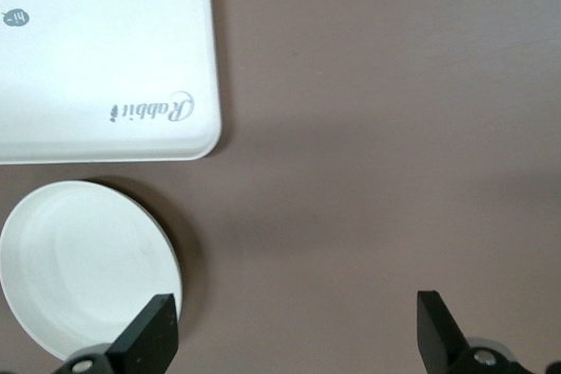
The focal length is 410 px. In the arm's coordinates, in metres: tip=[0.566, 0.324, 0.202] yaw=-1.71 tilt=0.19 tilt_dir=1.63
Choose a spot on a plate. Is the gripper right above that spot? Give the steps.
Plate: at (85, 257)
Going straight down, the gripper lands at: (351, 184)
Error right in the image ≈ -0.267 m
Error up in the image ≈ -0.082 m
Image right, in the arm's axes = (cos(yaw), sin(yaw)) = (cos(-1.71), sin(-1.71)) = (-0.139, -0.990)
Image up, in the arm's axes = (-sin(yaw), cos(yaw)) = (0.990, -0.139)
Move = error right * image right + error up * image up = -0.267 * (-0.139, -0.990) + (-0.082) * (0.990, -0.139) = (-0.044, 0.276) m
New position = tip + move = (0.566, 0.324) + (-0.044, 0.276) = (0.522, 0.600) m
Distance to move = sqrt((-0.044)^2 + 0.276^2) = 0.279 m
Lined up (within 0.02 m)? 0.279 >= 0.02, so no
